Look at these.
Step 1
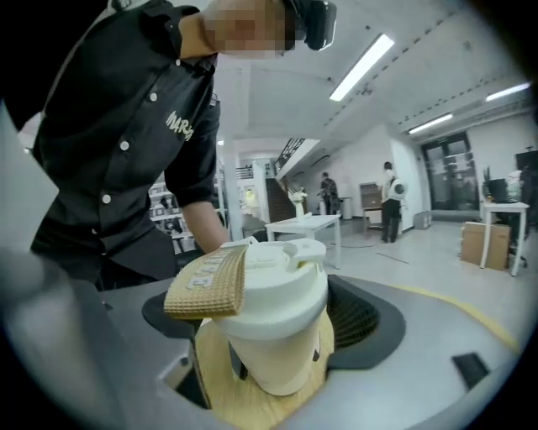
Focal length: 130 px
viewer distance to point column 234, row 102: 1.87m
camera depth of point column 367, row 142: 2.78m
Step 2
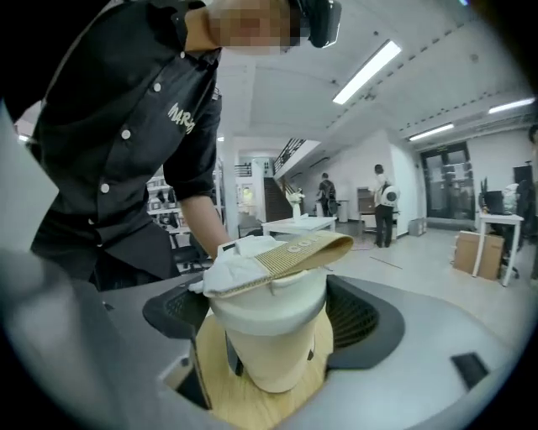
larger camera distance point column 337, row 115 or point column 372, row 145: point column 372, row 145
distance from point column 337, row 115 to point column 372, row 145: 1.42m
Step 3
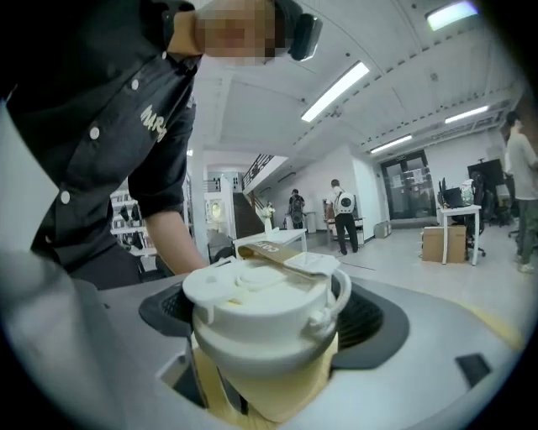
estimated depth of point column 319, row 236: 3.77m
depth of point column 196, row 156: 2.42m
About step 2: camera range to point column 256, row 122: 2.61m
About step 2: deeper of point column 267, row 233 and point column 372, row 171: point column 372, row 171
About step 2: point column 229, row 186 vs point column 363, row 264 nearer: point column 363, row 264
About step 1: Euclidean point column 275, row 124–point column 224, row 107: 1.31m
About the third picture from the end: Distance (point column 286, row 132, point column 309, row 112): 0.73m
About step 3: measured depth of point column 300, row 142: 3.13m
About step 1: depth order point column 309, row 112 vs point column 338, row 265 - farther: point column 309, row 112
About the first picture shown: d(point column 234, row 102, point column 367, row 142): 3.58m
